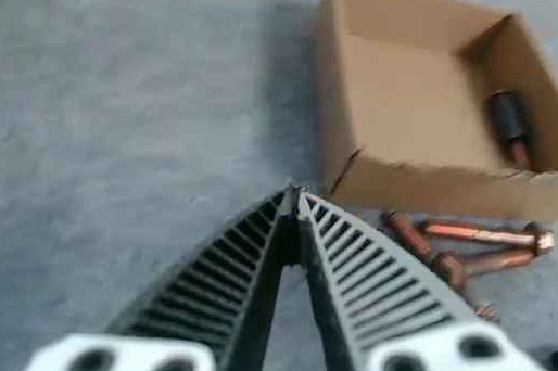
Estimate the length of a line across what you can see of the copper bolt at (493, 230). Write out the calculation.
Actual span ≈ 7.1 cm
Edge pixels: (429, 219), (553, 242)
Span in the image = √((553 - 429)² + (242 - 219)²) = 126 px
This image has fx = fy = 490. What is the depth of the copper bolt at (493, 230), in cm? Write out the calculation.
Depth = focal length × actual span / span in the image = 490 × 7.1 / 126 = 27.6 cm
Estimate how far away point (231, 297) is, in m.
0.092
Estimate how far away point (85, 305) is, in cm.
21.1
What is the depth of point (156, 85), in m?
0.302
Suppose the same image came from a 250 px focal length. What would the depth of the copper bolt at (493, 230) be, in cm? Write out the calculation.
Depth = focal length × actual span / span in the image = 250 × 7.1 / 126 = 14.1 cm
